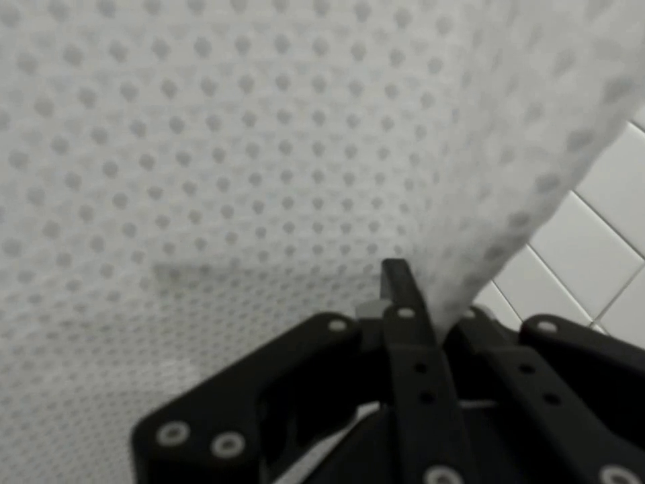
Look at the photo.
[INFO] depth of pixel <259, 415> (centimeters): 9.3
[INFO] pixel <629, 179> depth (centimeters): 37.7
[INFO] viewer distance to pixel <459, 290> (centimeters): 13.9
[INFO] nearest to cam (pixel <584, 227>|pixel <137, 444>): pixel <137, 444>
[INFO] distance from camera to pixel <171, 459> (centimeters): 8.0
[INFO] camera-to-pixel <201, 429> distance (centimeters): 8.7
